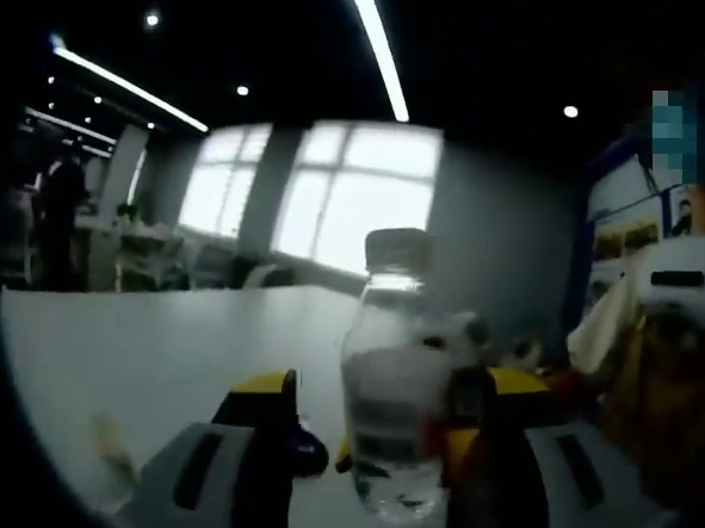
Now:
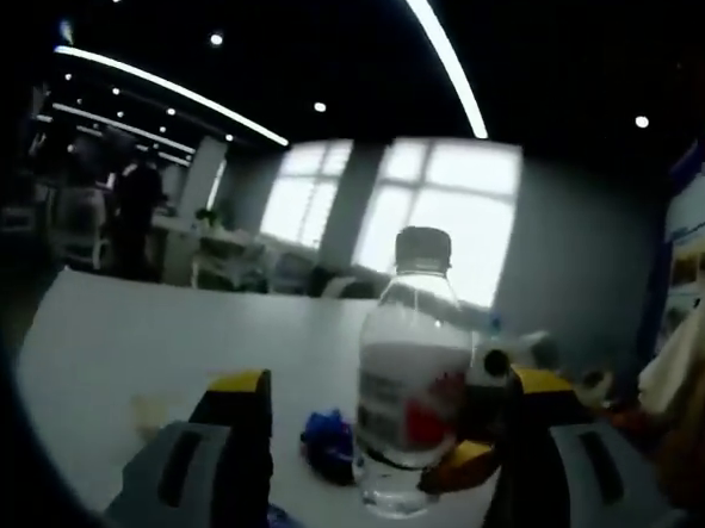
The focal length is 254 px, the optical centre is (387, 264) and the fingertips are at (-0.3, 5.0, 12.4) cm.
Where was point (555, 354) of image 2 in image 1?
[487, 332]
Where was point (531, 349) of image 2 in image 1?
[465, 331]
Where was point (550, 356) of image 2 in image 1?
[483, 335]
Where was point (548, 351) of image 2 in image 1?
[480, 330]
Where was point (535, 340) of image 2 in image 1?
[466, 320]
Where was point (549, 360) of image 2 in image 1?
[484, 335]
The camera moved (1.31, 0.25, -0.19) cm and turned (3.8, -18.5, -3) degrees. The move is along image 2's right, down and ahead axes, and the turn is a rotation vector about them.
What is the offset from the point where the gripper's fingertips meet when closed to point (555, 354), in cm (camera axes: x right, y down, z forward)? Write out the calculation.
In image 1: (487, 332)
Lens distortion: too large to triangulate
Depth by eye ~ 19.1 cm
Right of the camera ~ 15.9 cm
Down from the camera ~ 8.5 cm
Offset = (right, down, depth) - fingertips = (15.9, 8.5, 19.1) - (-0.3, 5.0, 12.4) = (16.2, 3.5, 6.7) cm
Between the fingers? no
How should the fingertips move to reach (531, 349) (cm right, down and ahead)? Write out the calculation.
In image 1: (465, 331)
Lens distortion: too large to triangulate
Depth by eye ~ 19.1 cm
Right of the camera ~ 12.9 cm
Down from the camera ~ 7.6 cm
Offset = (right, down, depth) - fingertips = (12.9, 7.6, 19.1) - (-0.3, 5.0, 12.4) = (13.2, 2.6, 6.7) cm
Between the fingers? no
